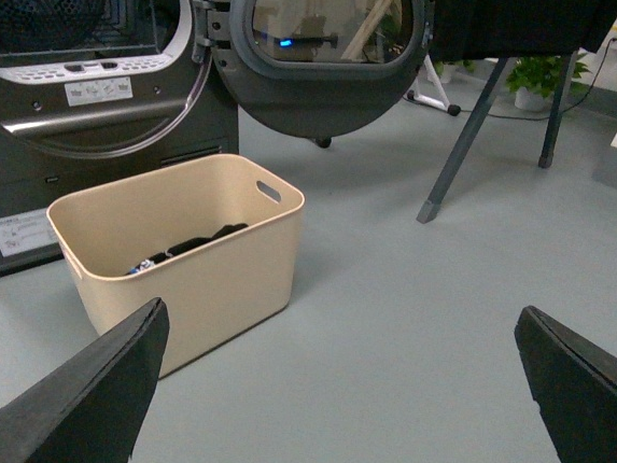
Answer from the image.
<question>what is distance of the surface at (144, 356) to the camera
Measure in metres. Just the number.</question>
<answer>0.087</answer>
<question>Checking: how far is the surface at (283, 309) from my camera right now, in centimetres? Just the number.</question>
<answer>87.3</answer>
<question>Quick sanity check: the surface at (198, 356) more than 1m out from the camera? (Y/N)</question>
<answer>N</answer>
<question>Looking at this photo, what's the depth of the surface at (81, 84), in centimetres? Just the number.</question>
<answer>81.7</answer>
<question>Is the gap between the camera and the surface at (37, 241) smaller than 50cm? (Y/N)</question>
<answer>N</answer>
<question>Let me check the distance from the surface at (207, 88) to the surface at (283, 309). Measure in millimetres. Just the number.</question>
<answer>506</answer>
